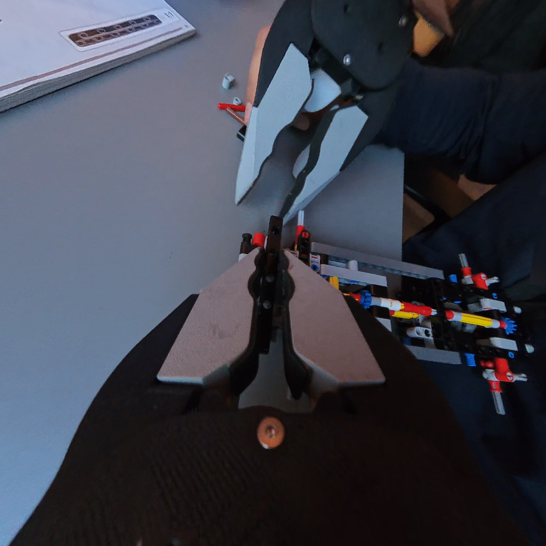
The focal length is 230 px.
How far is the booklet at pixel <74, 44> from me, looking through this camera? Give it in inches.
6.6
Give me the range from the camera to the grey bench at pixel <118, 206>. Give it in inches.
6.0
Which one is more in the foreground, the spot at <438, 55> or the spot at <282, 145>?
spot at <282, 145>
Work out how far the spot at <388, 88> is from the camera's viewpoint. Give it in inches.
6.4
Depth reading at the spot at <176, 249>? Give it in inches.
6.3
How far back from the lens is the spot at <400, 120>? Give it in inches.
11.5
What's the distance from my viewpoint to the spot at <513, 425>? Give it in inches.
8.0
